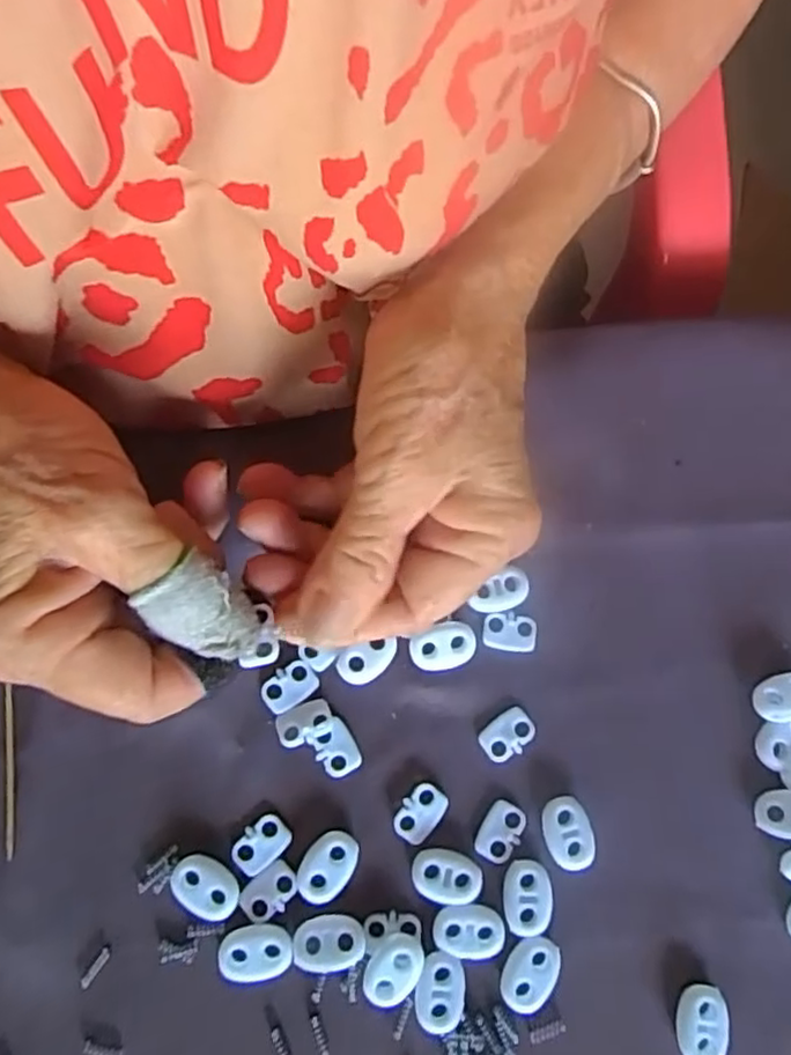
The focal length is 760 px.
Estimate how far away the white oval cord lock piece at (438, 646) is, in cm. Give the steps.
Edge pixels: (408, 646), (476, 646)
Real span ≈ 2.3 cm
Span in the image = 476 − 408 = 68 px
Depth = focal length × real span / span in the image = 760 × 2.3 / 68 = 25.7 cm
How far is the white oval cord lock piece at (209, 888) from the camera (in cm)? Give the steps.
Edge pixels: (175, 866), (234, 911)
Real span ≈ 2.4 cm
Span in the image = √((234 − 175)² + (911 − 866)²) = 74 px
Depth = focal length × real span / span in the image = 760 × 2.4 / 74 = 24.6 cm
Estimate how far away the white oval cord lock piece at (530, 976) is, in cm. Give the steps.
Edge pixels: (530, 937), (530, 1015)
Real span ≈ 2.4 cm
Span in the image = 1015 − 937 = 78 px
Depth = focal length × real span / span in the image = 760 × 2.4 / 78 = 23.4 cm
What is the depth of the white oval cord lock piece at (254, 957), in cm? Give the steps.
Edge pixels: (217, 954), (292, 954)
Real span ≈ 2.3 cm
Span in the image = 292 − 217 = 75 px
Depth = focal length × real span / span in the image = 760 × 2.3 / 75 = 23.3 cm
